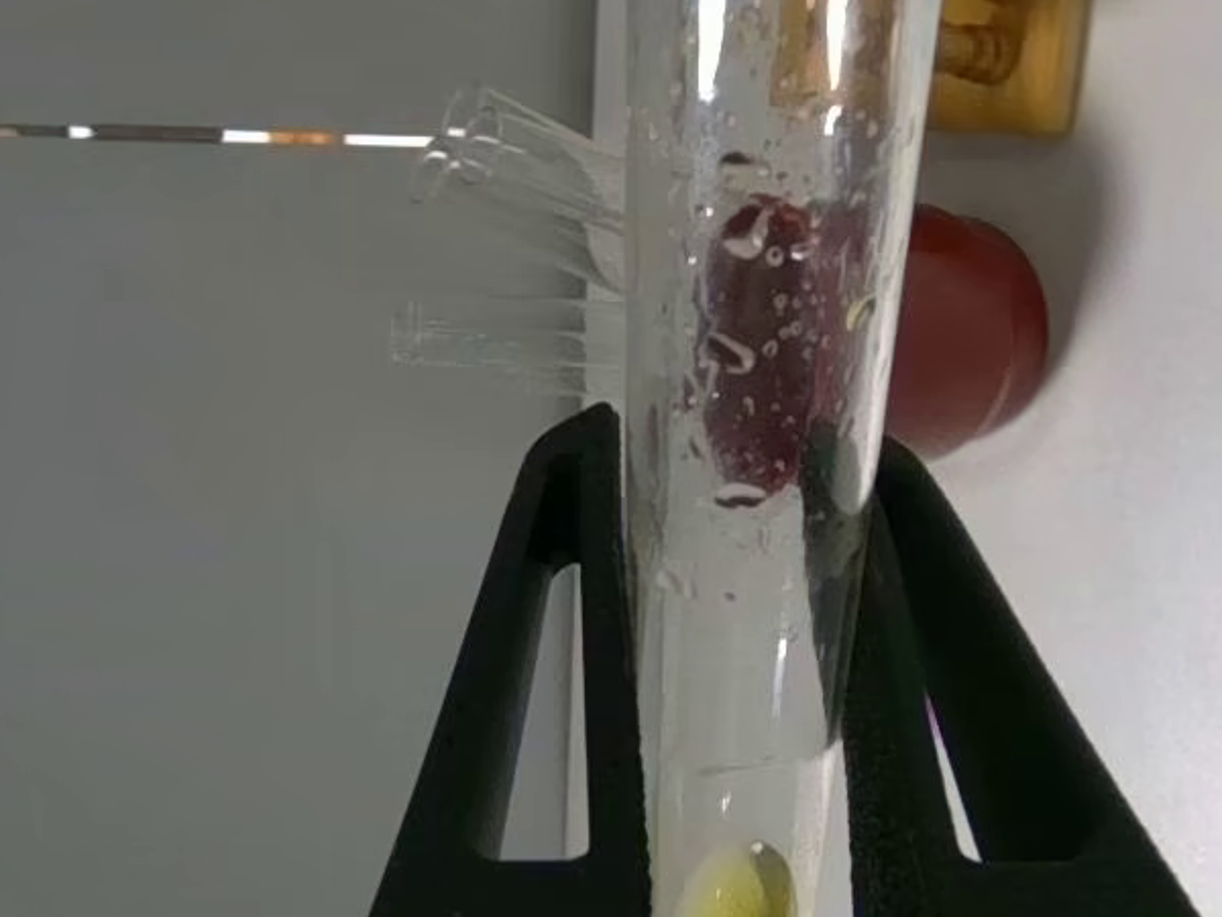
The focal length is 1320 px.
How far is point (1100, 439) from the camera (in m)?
0.380
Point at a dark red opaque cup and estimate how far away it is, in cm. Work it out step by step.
Pixel: (976, 327)
Edges: (958, 447), (988, 225)
Apparent span = sqrt((988 - 958)**2 + (447 - 225)**2) = 224 px
Physical span ~ 6.6 cm
Distance from the camera = focal length * physical span / apparent span = 1320 * 6.6 / 224 = 38.9 cm
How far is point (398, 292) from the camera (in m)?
0.504
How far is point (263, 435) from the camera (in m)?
0.482
